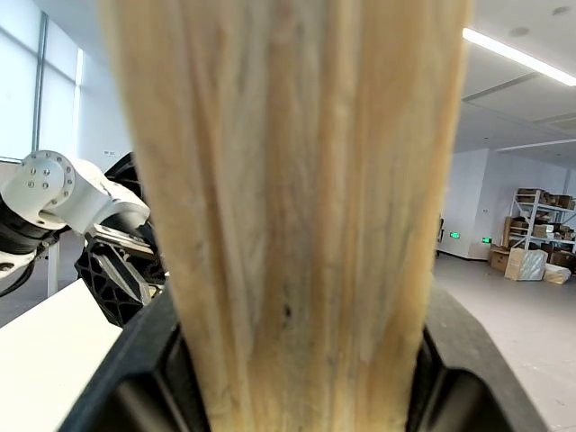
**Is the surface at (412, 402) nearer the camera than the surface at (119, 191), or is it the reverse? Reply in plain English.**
The surface at (412, 402), I think.

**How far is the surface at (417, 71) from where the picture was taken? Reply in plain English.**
I'd estimate 44 mm.

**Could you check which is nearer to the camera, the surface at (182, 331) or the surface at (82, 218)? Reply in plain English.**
Closer: the surface at (182, 331)

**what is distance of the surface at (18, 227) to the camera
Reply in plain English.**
258 mm.

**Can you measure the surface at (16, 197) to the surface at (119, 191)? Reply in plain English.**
Estimated: 85 mm.

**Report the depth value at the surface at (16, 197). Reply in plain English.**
Somewhere near 251 mm.

